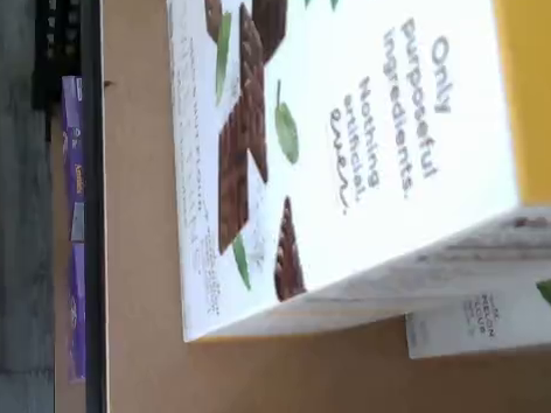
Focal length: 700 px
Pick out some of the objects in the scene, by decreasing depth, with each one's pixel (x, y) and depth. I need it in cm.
purple box: [71, 85]; 76.4 cm
purple box: [77, 347]; 74.7 cm

